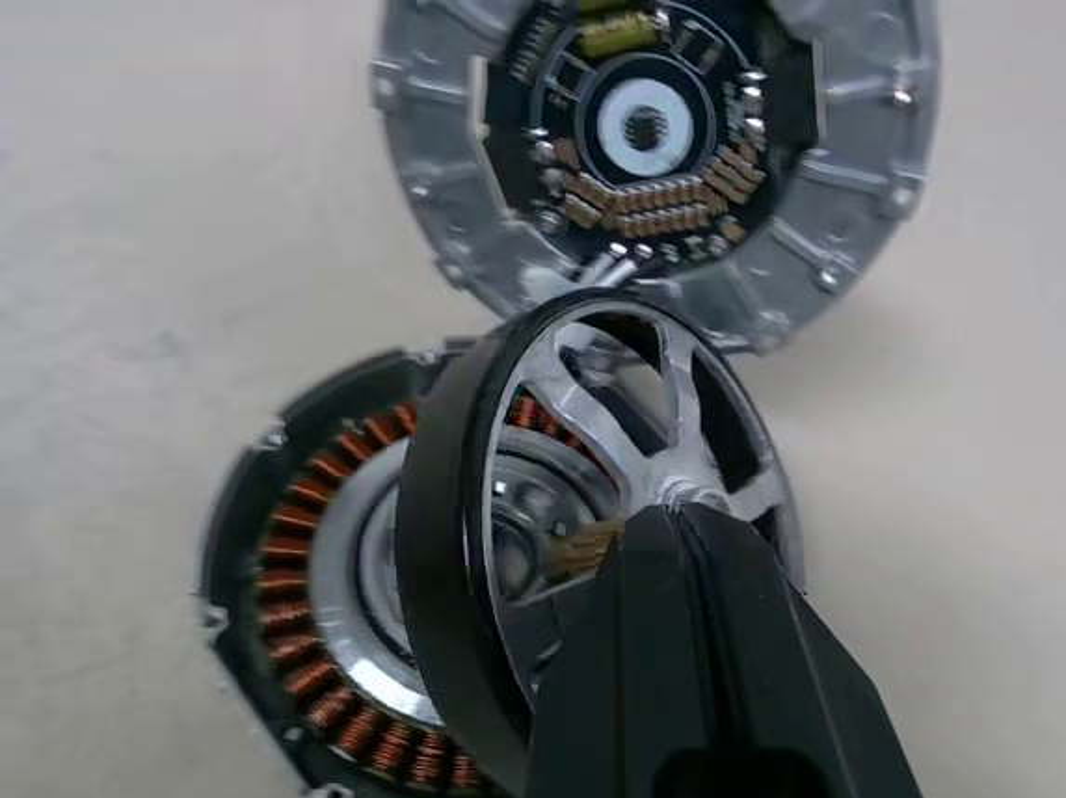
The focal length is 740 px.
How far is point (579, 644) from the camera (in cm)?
7.0
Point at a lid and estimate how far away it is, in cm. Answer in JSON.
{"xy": [730, 147], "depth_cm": 12.6}
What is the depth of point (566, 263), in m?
0.141
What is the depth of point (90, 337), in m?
0.167
